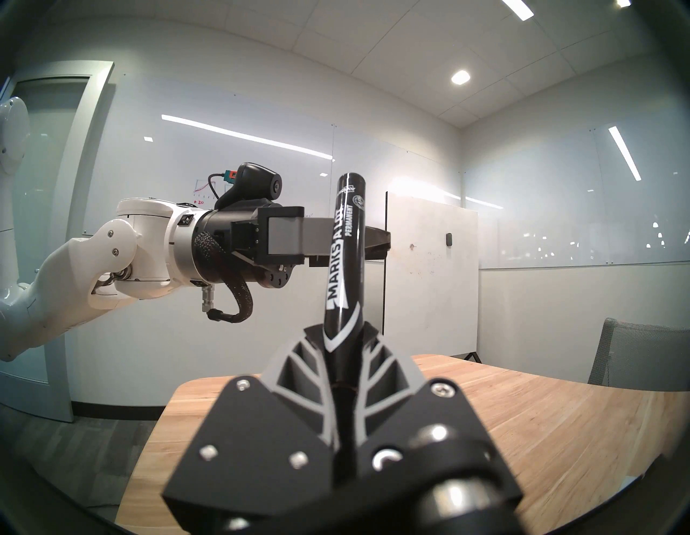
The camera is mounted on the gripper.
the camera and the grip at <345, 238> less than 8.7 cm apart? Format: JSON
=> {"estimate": false}
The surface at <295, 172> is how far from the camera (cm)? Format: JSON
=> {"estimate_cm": 212.1}
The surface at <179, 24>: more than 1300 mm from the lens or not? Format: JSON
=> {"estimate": true}
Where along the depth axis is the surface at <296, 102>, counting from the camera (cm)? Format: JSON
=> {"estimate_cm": 215.4}
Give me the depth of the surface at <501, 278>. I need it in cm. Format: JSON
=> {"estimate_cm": 259.9}
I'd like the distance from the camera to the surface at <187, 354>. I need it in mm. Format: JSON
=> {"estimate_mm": 1677}
